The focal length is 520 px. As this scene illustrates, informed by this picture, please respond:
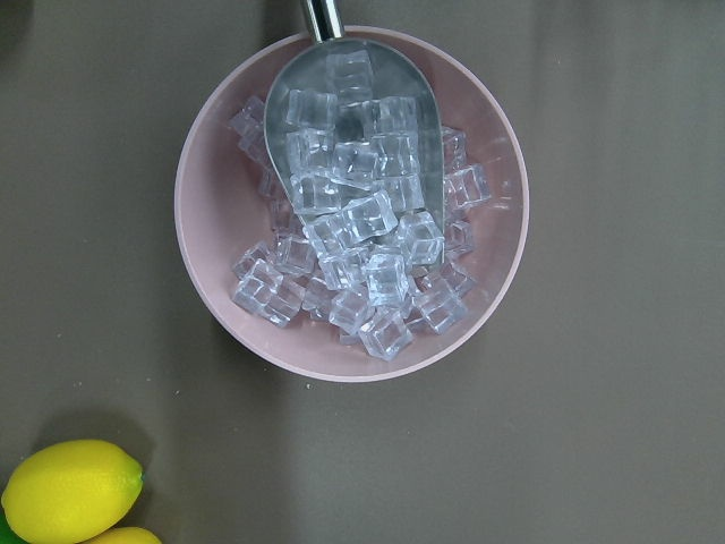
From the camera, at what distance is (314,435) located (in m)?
0.40

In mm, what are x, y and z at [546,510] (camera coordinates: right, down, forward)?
(142, 187, 407)

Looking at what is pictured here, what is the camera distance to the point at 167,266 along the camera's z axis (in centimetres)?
39.0

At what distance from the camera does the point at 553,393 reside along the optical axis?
1.318 feet

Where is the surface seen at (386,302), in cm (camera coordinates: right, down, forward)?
(1.3, 1.9, 30.7)

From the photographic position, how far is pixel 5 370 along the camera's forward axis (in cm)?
39.2

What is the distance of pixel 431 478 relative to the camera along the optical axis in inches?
15.90

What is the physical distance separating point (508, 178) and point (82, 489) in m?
0.34

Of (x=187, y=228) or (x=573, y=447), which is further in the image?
(x=573, y=447)

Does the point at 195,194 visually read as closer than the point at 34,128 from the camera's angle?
Yes

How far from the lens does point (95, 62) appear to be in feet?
1.25

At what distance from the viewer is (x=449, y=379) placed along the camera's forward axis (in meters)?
0.40

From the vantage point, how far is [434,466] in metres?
0.40

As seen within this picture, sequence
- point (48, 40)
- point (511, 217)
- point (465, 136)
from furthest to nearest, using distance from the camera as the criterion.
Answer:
point (48, 40) → point (465, 136) → point (511, 217)

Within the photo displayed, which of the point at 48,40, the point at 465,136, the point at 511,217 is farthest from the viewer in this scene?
the point at 48,40

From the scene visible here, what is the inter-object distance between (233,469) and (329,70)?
296 millimetres

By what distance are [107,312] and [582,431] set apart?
37.3 centimetres

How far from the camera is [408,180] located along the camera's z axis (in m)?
0.30

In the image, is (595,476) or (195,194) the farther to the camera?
(595,476)

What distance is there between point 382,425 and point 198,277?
188 mm

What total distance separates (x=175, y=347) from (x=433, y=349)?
0.661 ft

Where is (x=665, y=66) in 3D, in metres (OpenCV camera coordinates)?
(0.224, -0.152, 0.388)

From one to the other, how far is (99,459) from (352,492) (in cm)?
18.3
